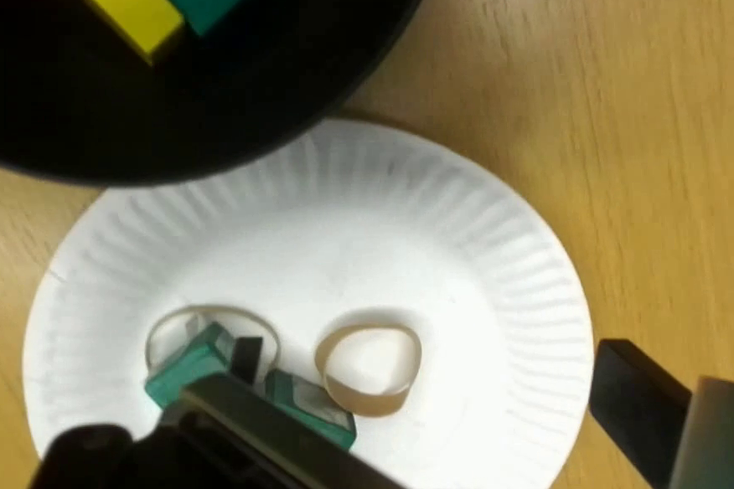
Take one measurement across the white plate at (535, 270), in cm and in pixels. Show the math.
Physical size ≈ 21.9 cm
Edge pixels: (43, 275), (591, 324)
Size in the image = √((591 − 43)² + (324 − 275)²) = 550 px
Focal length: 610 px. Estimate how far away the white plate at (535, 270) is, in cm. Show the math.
Distance = focal length × physical size / size in the image = 610 × 21.9 / 550 = 24.3 cm
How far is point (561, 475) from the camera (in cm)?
29.1
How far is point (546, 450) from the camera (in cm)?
27.8
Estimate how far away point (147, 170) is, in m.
0.175
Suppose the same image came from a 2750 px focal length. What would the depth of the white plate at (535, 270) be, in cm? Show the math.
Distance = focal length × physical size / size in the image = 2750 × 21.9 / 550 = 109.5 cm
